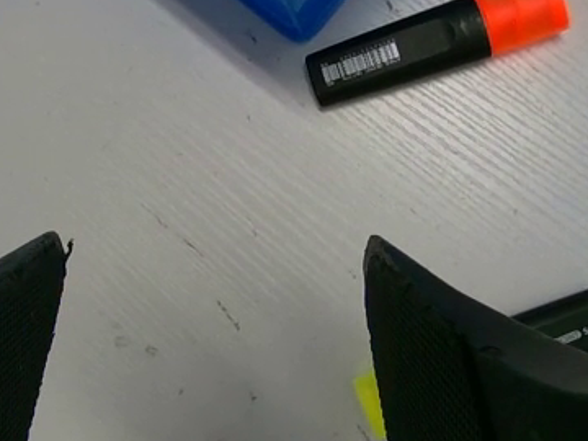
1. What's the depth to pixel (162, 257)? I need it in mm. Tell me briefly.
Relative to the camera, pixel (162, 257) sits at a depth of 292 millimetres.
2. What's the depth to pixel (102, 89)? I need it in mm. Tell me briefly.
Relative to the camera, pixel (102, 89) sits at a depth of 293 millimetres.
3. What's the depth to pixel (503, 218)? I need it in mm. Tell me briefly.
Relative to the camera, pixel (503, 218) sits at a depth of 274 millimetres.
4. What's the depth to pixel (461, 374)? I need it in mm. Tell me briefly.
Relative to the camera, pixel (461, 374) sits at a depth of 89 millimetres.
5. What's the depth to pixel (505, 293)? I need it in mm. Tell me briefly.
Relative to the camera, pixel (505, 293) sits at a depth of 275 millimetres.
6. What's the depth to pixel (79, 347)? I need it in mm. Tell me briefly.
Relative to the camera, pixel (79, 347) sits at a depth of 297 millimetres.
